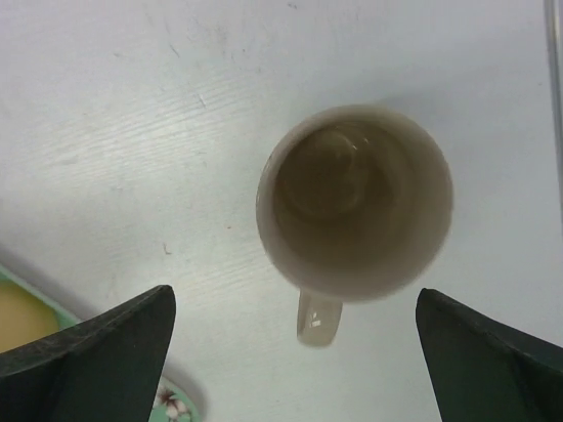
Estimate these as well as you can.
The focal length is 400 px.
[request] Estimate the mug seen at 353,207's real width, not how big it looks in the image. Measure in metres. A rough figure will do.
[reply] Approximately 0.09 m.
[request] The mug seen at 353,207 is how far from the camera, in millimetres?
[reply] Looks like 313 mm.
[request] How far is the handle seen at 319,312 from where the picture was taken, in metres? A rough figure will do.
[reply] 0.21 m from the camera.
